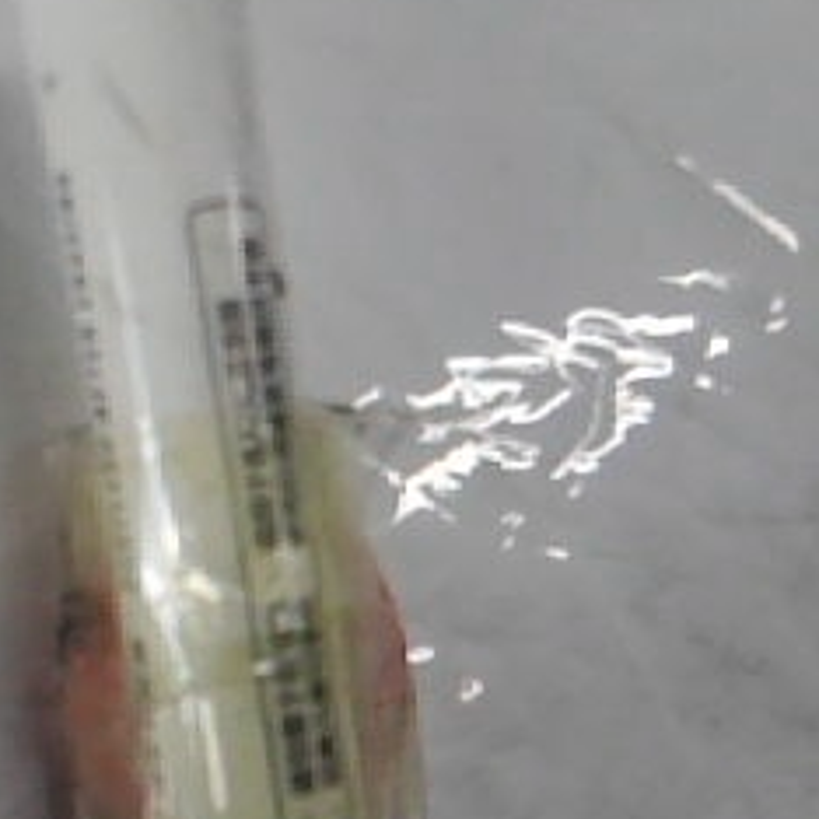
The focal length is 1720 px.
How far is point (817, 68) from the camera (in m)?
0.187
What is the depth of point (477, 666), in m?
0.158
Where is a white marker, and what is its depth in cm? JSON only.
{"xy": [253, 656], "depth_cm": 10.5}
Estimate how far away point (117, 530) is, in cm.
10.8
